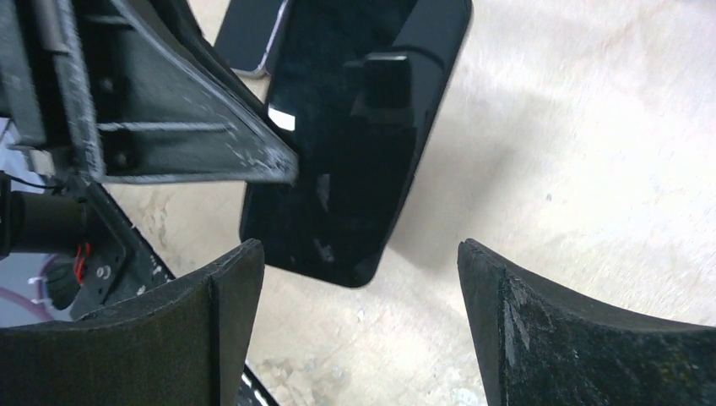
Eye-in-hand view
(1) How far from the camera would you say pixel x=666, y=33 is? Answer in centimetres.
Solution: ~18.8 centimetres.
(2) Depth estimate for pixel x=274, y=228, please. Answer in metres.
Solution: ~0.180 metres.
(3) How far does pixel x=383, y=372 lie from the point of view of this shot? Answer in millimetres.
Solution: ~236 millimetres.
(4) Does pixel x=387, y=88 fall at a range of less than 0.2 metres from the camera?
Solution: Yes.
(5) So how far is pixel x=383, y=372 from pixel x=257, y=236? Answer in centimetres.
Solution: ~12.4 centimetres.
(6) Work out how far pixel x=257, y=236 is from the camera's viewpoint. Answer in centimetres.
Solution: ~18.2 centimetres.
